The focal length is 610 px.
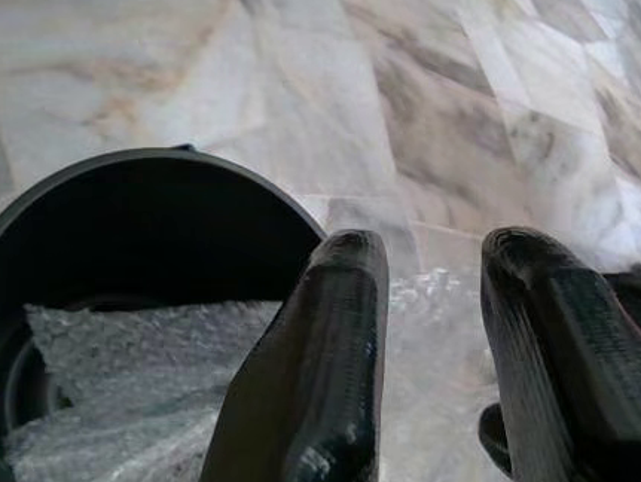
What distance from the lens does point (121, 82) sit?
0.832 metres

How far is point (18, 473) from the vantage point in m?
0.363

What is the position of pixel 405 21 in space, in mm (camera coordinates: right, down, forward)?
(167, -430, 1149)

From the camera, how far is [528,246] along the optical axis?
0.271 feet

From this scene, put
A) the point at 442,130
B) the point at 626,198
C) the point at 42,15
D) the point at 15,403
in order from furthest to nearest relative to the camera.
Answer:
the point at 626,198 → the point at 442,130 → the point at 42,15 → the point at 15,403

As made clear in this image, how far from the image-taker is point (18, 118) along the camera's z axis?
756 mm

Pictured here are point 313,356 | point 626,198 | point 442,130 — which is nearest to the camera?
point 313,356

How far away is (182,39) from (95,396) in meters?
0.615

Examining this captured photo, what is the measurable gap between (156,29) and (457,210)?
55.7cm

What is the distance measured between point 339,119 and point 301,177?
0.140 metres

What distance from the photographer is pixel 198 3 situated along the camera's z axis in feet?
3.041

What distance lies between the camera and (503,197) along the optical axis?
110.2 cm

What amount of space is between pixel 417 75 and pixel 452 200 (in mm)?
257

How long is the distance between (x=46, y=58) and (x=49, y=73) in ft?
0.076

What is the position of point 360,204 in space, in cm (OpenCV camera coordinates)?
(6.4, -5.6, 93.2)

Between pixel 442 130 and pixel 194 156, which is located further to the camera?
pixel 442 130

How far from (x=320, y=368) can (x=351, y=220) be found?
0.853m

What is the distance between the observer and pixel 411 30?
114.7 cm

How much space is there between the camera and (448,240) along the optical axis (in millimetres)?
991

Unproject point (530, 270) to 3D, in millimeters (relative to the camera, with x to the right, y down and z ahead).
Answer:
(27, 4, 75)

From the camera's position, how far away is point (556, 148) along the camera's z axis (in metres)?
1.245

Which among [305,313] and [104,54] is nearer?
[305,313]

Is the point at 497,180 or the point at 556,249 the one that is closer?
the point at 556,249
